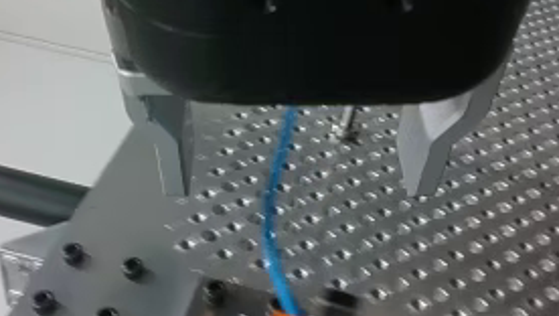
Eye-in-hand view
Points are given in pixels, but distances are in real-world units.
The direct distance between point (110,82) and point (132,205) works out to 136cm.
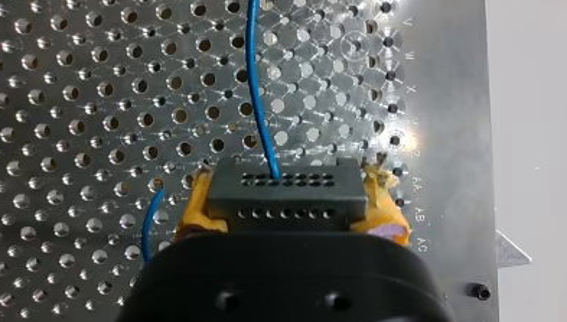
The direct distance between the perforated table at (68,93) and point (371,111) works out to 18cm.
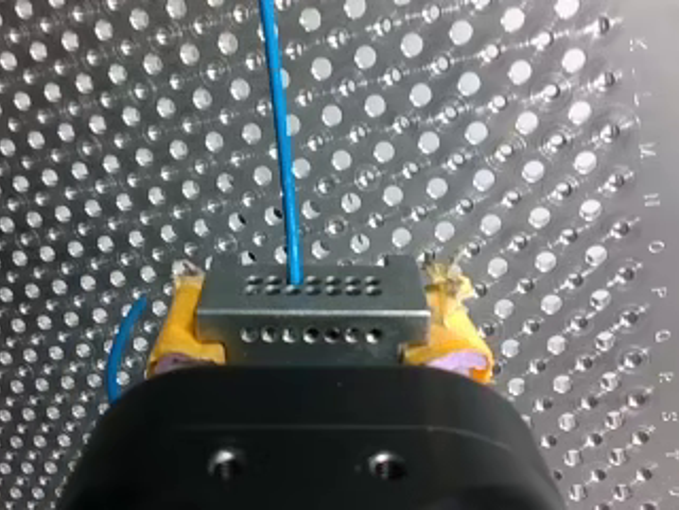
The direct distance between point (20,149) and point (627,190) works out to 30cm.
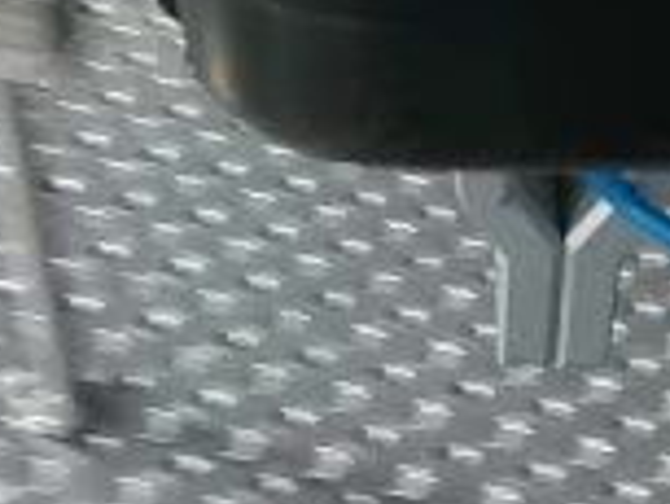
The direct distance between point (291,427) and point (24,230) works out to 8cm.
